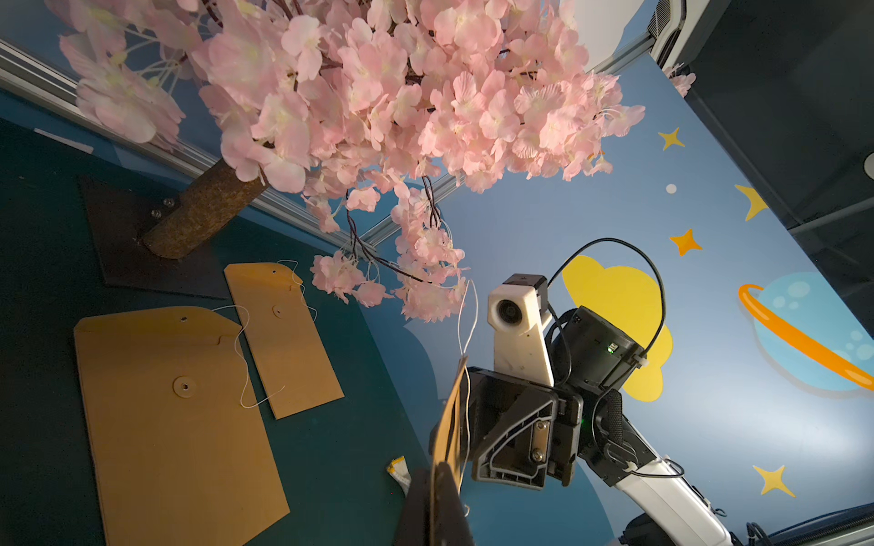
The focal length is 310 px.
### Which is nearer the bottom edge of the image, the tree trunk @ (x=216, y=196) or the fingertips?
The fingertips.

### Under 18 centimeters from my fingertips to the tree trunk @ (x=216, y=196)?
No.

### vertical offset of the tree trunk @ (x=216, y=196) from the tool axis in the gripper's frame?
2.6 centimeters up.

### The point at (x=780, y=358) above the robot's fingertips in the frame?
Yes.

